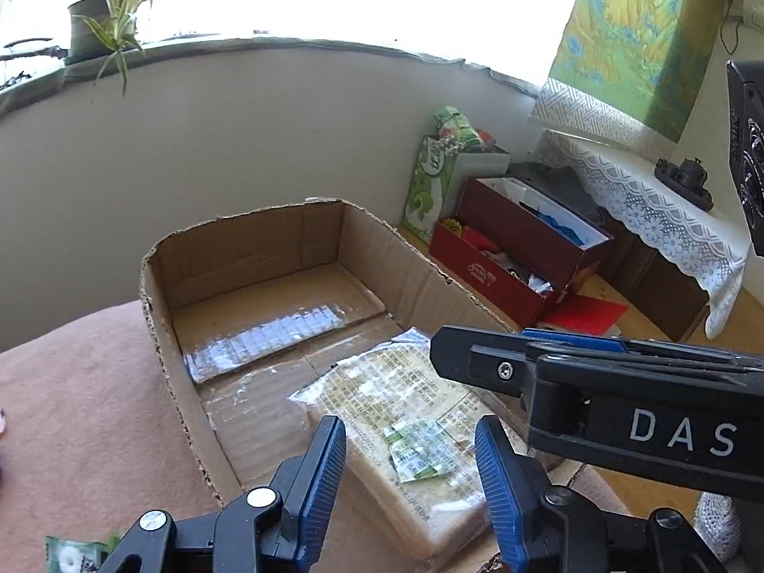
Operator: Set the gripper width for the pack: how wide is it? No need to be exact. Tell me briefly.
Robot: Around 3 centimeters across.
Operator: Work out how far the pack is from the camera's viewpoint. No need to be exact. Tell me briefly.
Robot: Roughly 17 centimeters from the viewpoint.
